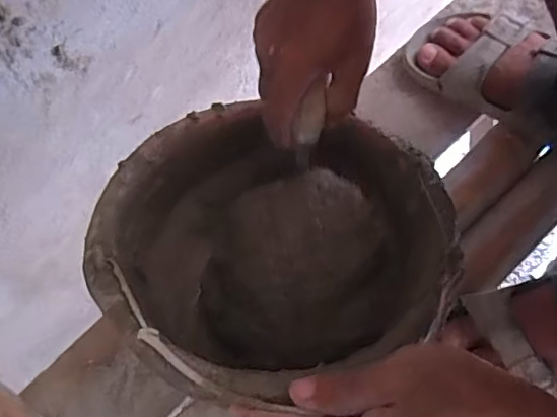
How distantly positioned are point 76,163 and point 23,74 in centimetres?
26.5

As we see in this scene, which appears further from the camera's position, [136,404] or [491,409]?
[136,404]

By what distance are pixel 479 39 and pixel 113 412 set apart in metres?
0.510

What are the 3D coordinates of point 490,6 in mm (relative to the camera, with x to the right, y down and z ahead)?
(234, -223, 622)

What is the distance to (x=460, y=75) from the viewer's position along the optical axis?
565 mm

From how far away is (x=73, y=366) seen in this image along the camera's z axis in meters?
0.558

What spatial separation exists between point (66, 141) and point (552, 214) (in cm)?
67.1

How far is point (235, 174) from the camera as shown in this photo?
47.5 centimetres

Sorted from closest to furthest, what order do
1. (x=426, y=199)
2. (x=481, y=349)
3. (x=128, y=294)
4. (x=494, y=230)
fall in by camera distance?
(x=128, y=294) < (x=426, y=199) < (x=481, y=349) < (x=494, y=230)

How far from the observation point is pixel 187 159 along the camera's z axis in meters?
0.460

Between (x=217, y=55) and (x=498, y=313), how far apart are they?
63.5 centimetres

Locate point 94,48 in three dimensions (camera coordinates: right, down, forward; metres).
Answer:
(-0.238, -0.208, 0.729)

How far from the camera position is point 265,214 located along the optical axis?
1.343 feet

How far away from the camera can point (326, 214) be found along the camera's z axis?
408 millimetres

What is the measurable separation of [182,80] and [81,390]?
54.3cm

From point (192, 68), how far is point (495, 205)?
545 millimetres

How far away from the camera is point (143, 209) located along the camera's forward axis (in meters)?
0.441

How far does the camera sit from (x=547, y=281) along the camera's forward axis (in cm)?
51.8

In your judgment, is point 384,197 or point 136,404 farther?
point 136,404

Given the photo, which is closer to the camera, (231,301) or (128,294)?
(128,294)

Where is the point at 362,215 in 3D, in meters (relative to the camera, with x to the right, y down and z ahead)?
(0.061, 0.005, 0.416)

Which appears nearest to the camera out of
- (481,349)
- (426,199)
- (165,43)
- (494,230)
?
(426,199)

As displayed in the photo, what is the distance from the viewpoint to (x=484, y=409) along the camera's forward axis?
28.4 centimetres
